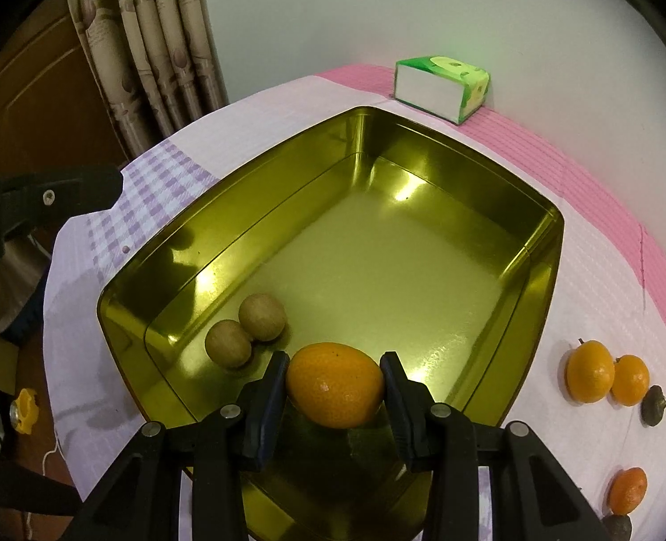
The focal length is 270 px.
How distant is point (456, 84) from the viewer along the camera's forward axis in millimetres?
236

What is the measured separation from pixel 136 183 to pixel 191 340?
8.25 inches

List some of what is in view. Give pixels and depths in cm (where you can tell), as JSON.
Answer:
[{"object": "gold metal tray", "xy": [553, 254], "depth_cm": 11.7}, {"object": "yellow knob", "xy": [23, 410]}, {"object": "orange mandarin", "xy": [336, 385], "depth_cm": 9.2}]

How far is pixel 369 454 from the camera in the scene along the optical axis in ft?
0.36

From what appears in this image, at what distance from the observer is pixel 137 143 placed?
697mm

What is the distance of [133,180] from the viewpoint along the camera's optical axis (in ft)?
0.77

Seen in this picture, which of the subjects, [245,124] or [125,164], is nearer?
[245,124]

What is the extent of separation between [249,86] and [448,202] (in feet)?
2.75

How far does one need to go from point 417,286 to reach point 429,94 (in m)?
0.26

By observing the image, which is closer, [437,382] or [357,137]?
[437,382]

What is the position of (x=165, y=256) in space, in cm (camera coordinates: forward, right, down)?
(13.3, -9.4, -0.9)

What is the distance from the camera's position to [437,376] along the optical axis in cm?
12.8

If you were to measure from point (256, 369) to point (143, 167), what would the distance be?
0.27 m

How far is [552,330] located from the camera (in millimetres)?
138

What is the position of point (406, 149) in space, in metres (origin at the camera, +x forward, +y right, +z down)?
(0.195, 0.057, -0.096)

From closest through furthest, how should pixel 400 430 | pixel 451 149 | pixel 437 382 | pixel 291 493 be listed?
pixel 400 430
pixel 291 493
pixel 437 382
pixel 451 149

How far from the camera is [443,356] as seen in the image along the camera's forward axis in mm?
135

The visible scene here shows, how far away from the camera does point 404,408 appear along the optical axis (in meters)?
0.08
